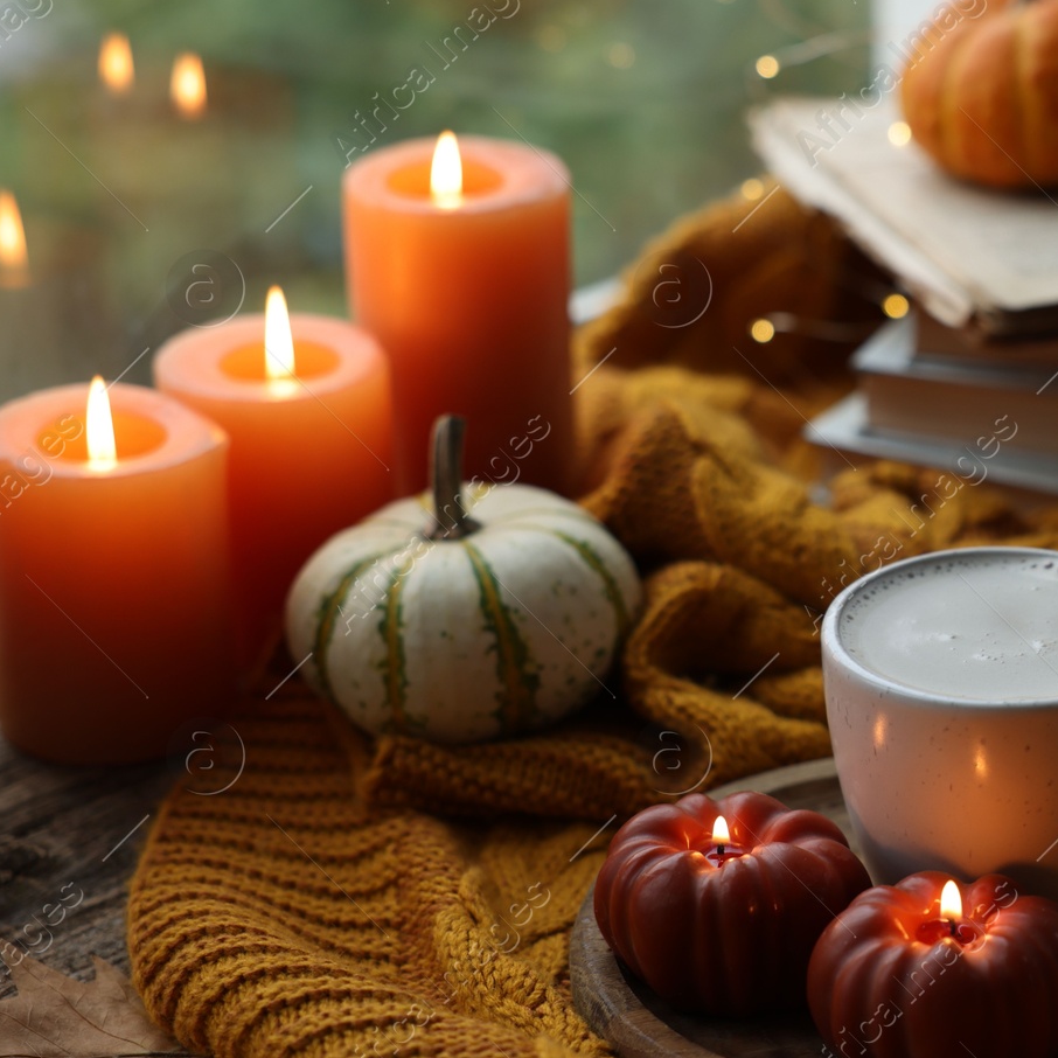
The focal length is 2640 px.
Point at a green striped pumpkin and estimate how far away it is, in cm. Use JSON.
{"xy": [466, 613], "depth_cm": 73.8}
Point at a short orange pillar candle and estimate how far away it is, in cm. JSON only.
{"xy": [285, 442], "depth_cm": 79.0}
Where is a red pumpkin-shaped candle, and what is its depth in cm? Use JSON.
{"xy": [952, 986], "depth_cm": 60.4}
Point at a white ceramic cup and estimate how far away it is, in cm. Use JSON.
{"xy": [1039, 758], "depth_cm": 63.1}
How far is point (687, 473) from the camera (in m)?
0.814
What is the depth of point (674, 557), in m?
0.815
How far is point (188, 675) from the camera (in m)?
0.767
